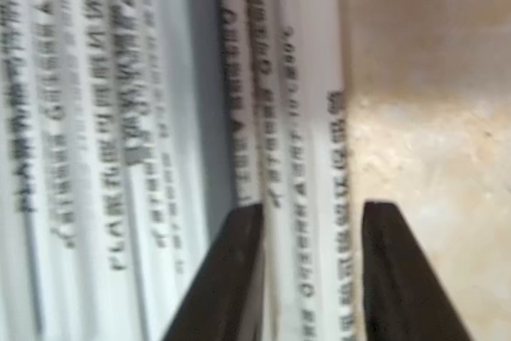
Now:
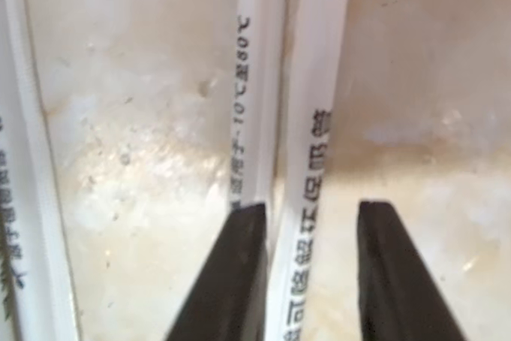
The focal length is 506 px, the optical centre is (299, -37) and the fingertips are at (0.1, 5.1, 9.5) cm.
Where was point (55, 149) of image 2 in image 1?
[311, 90]
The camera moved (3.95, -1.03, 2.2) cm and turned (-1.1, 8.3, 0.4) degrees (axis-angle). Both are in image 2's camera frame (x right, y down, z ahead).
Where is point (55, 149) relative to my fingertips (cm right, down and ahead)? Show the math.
In image 1: (311, 90)
Lens distortion: small
Corrected for the turn = (311, 90) rotated by (1.1, -8.3, -0.4) degrees = (238, 81)
Parallax in x = 238 - 55 = 183 px
Pixels from centre = 238 - 299 = -61 px
Depth = (focal length · move right - pixels from centre · move ahead) / parallax = (506 · 3.95 - (-61) · 2.2) / 183 = (1998.7 - (-134.2)) / 183 = 2132.9 / 183 = 11.7 cm
Right of the camera ≈ -5.6 cm
Down from the camera ≈ 4.0 cm
Offset = (right, down, depth) - fingertips = (-5.6, 4.0, 11.7) - (0.1, 5.1, 9.5) = (-5.7, -1.1, 2.2) cm
Would closing now pinch that exact spot? no
